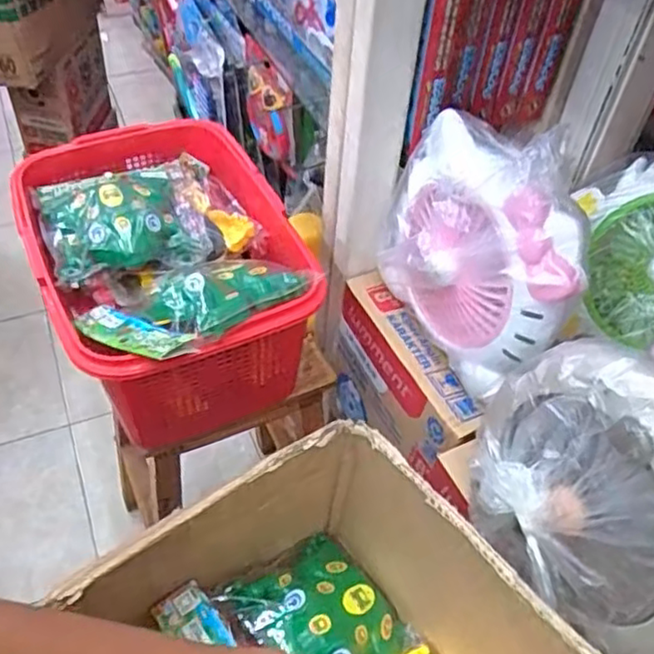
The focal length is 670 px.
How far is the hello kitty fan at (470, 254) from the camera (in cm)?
69.5
